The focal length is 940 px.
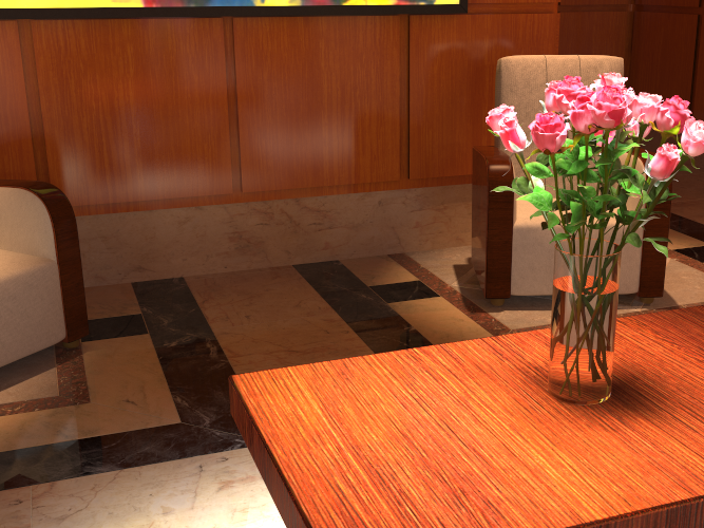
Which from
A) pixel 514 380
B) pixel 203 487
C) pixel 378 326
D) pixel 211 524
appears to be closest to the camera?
pixel 514 380

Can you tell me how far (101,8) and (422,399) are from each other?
263cm

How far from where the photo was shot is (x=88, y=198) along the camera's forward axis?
4.01m

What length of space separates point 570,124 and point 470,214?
2.72ft

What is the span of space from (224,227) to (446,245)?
43.9 inches

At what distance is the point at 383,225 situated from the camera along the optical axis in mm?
4510

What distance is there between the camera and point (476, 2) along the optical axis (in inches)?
170

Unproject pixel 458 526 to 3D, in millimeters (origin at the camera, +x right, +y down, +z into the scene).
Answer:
(153, 376, 1327)

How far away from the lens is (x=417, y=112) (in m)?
4.37

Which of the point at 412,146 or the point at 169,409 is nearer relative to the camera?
the point at 169,409

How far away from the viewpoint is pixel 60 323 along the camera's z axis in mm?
3357

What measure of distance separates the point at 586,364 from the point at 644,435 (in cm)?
16

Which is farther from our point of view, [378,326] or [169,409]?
[378,326]

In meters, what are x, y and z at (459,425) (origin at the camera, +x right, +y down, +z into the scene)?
(0.19, 0.28, 1.63)

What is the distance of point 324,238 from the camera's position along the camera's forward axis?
14.5 ft

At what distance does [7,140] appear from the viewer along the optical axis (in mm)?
3853

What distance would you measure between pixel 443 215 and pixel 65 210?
1.92 meters

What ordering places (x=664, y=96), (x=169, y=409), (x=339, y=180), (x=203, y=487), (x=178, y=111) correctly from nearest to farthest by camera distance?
(x=203, y=487) < (x=169, y=409) < (x=178, y=111) < (x=339, y=180) < (x=664, y=96)

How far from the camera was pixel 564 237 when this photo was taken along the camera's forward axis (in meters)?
1.57

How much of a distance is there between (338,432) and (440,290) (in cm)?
243

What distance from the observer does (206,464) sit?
8.57ft

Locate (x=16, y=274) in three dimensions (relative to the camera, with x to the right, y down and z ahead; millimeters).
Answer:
(-1109, 34, 3173)

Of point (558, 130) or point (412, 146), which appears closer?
point (558, 130)
